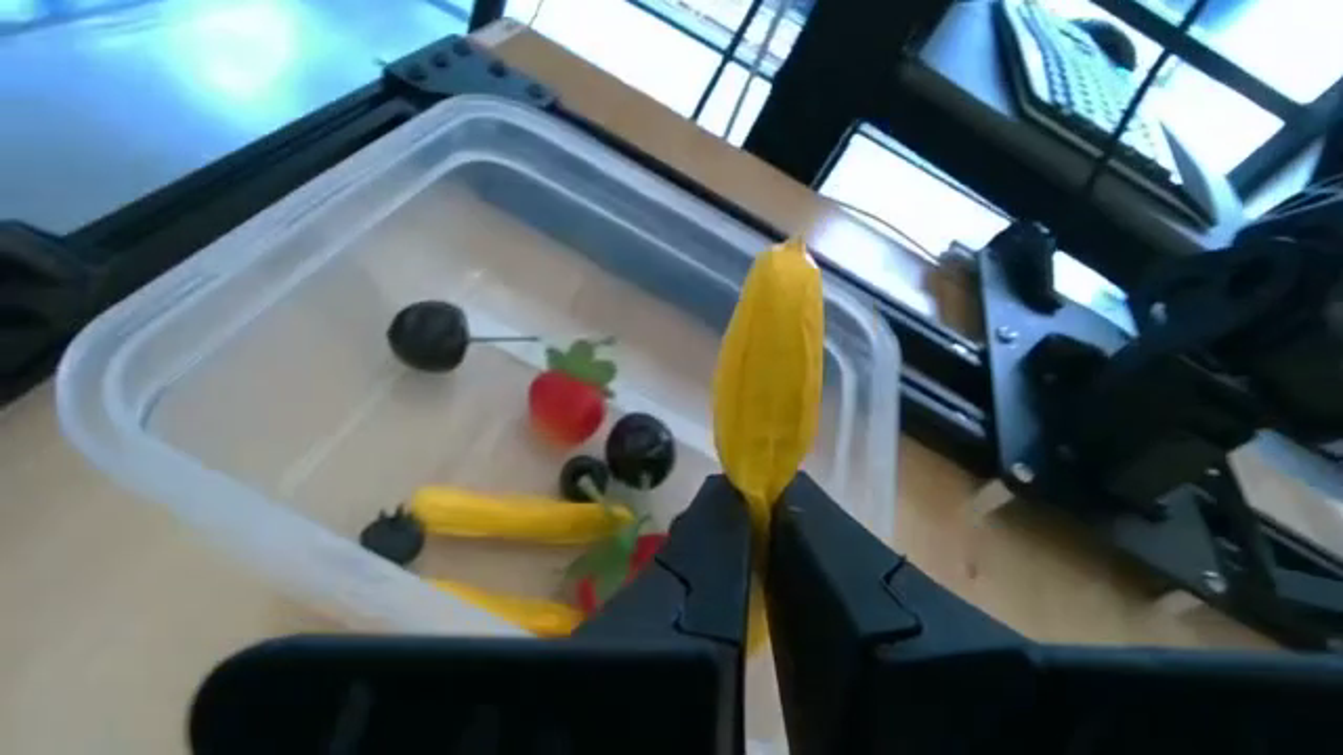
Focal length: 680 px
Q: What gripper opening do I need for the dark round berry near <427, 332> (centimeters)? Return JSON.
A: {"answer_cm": 2.6}
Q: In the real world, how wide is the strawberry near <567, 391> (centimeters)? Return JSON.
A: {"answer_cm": 2.5}
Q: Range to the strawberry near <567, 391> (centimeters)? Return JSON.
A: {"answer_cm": 23.3}
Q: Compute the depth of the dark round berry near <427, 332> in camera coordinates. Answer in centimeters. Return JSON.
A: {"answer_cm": 22.6}
